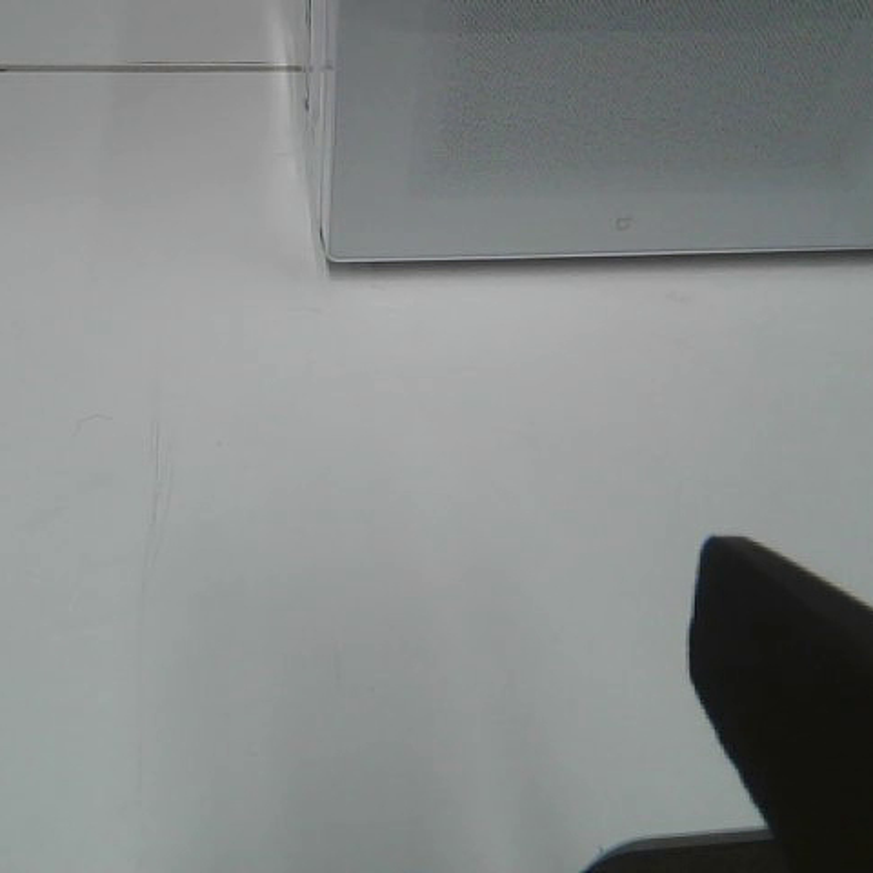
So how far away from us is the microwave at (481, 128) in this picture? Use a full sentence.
Looking through the camera, the microwave at (481, 128) is about 461 mm away.
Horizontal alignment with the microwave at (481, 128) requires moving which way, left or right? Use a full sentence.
With respect to the fingers, the microwave at (481, 128) is located on the right.
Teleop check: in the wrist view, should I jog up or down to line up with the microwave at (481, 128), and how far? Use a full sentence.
Viewed through the wrist-mounted camera, the microwave at (481, 128) is displaced vertically from the gripper's boresight by 37 mm up.
